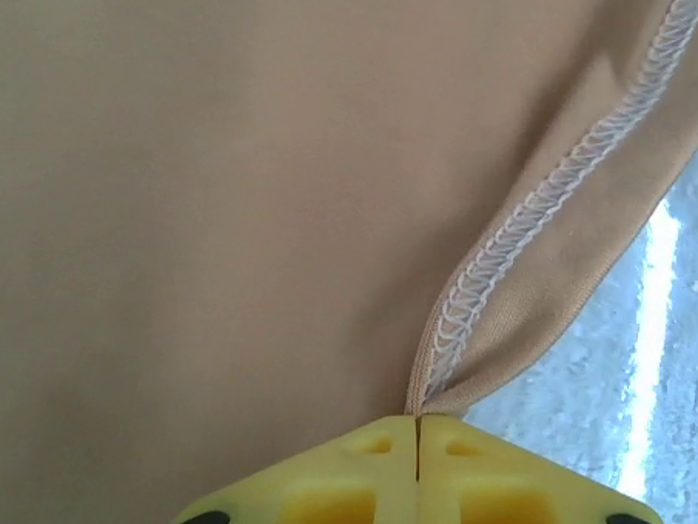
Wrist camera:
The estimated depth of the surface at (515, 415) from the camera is 12 cm.
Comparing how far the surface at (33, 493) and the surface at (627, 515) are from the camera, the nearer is the surface at (627, 515).
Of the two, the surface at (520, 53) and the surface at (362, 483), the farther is the surface at (520, 53).
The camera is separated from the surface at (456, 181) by 12 cm.
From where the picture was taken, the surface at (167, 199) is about 13 cm away.
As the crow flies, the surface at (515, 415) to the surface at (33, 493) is 9 cm.
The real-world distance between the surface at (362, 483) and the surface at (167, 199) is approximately 8 cm.
